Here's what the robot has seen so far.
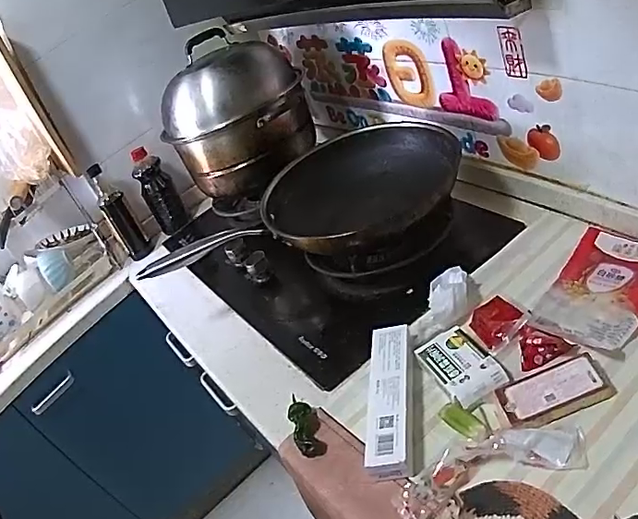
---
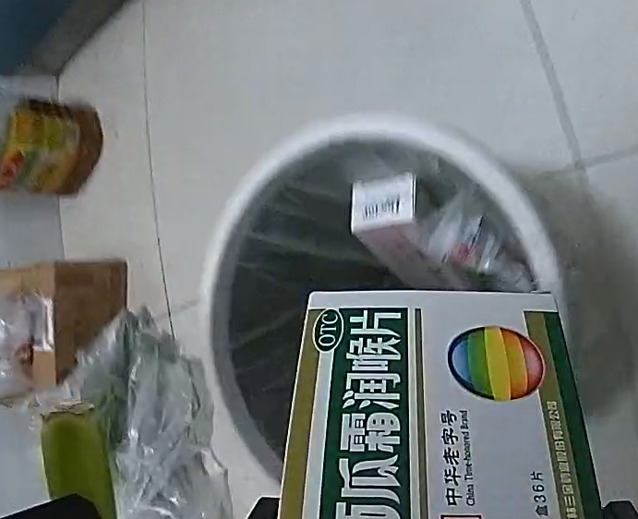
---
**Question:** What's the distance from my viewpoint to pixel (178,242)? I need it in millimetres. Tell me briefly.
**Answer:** Roughly 829 mm from the viewpoint.

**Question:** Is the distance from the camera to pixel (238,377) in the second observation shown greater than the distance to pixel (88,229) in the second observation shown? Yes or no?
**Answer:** no

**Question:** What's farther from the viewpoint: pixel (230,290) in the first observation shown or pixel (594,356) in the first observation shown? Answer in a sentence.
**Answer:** That would be pixel (230,290) in the first observation shown.

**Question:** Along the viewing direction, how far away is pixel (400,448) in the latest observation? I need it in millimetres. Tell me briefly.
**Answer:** About 117 mm from the camera.

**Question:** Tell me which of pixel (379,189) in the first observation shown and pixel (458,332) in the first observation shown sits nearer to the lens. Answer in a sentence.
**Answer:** The nearer one is pixel (458,332) in the first observation shown.

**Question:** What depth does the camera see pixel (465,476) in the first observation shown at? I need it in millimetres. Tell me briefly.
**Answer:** Roughly 560 mm.

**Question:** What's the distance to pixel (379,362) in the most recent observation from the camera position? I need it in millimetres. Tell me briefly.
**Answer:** Close to 139 mm.

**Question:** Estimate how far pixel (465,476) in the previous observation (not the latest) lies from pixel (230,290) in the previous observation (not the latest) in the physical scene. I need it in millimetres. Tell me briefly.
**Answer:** Around 596 mm, point to point.

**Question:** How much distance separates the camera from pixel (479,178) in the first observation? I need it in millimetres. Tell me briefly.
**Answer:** Roughly 981 mm.

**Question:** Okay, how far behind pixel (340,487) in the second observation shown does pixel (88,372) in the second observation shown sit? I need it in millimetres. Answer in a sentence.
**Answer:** It's 666 mm farther away.

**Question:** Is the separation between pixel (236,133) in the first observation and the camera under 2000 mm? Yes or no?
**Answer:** yes

